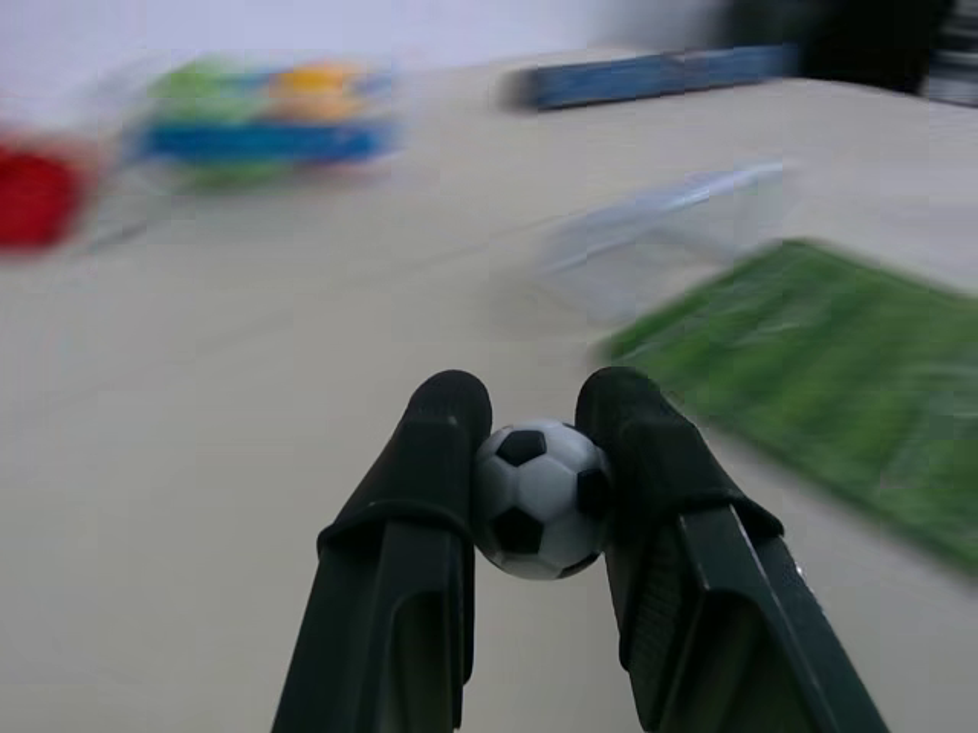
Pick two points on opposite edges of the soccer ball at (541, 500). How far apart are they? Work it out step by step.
Actual span ≈ 2.1 cm
Edge pixels: (537, 579), (546, 421)
Apparent span = sqrt((546 - 537)^2 + (579 - 421)^2) = 158 px
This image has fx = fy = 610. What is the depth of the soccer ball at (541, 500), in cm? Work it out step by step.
Depth = focal length * actual span / apparent span = 610 * 2.1 / 158 = 8.1 cm
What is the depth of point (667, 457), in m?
0.07
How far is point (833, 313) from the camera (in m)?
0.31
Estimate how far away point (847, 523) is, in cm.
19.3
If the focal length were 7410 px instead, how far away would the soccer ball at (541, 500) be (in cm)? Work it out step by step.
Depth = focal length * actual span / apparent span = 7410 * 2.1 / 158 = 98.5 cm
